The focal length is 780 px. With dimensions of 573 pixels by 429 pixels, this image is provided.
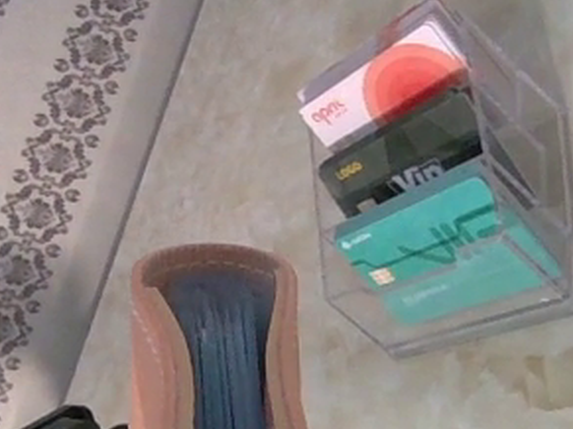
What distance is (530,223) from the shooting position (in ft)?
1.009

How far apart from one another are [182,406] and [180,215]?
1.897 ft

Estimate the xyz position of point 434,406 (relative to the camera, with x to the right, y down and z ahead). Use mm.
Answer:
(66, 86, 352)

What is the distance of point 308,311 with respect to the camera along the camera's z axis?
0.455 meters

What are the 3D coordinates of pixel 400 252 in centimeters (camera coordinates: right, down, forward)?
(4.9, 1.7, 34.5)

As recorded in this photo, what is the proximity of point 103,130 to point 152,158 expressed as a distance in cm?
8.1

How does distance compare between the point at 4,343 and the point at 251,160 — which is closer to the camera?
the point at 251,160

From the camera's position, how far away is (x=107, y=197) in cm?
79.8

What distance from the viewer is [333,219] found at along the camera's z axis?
453 mm

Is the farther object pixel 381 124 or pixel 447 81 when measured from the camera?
pixel 381 124

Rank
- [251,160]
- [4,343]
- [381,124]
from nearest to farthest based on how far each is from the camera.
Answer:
[381,124] → [251,160] → [4,343]

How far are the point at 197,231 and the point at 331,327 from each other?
207 mm

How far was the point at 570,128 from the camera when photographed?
13.57 inches

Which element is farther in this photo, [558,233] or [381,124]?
[381,124]

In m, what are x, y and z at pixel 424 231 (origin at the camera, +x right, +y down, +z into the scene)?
(0.057, 0.007, 0.331)

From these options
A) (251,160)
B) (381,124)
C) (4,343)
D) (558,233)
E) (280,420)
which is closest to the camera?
(280,420)

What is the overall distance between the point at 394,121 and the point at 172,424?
282mm

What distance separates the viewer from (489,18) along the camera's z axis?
0.412 meters

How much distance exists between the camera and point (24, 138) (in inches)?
29.57

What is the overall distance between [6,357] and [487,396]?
0.558m

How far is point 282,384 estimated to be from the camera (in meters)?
0.079

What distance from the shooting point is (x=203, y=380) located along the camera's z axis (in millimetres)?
79

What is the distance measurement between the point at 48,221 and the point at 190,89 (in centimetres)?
19.8
